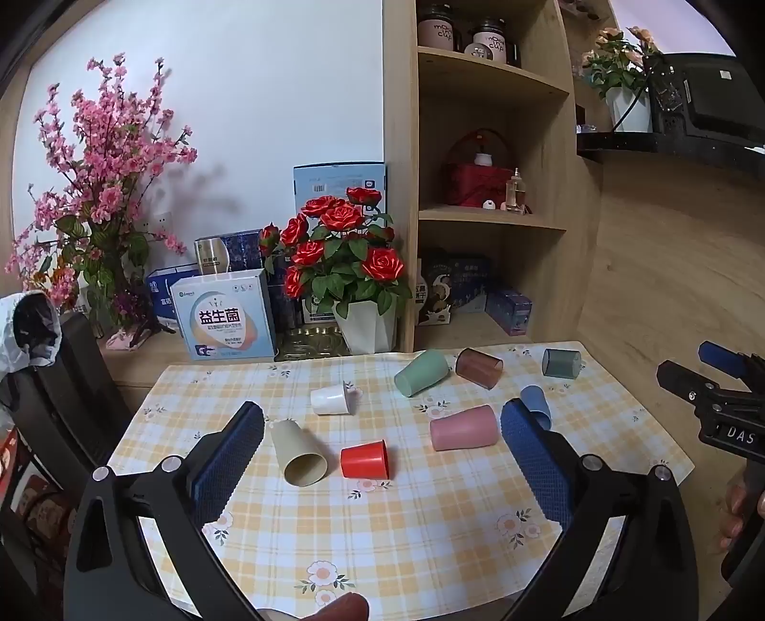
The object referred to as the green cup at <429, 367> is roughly 11.6 centimeters long.
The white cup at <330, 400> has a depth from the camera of 51.8 centimeters.
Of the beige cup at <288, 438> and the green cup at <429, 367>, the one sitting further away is the green cup.
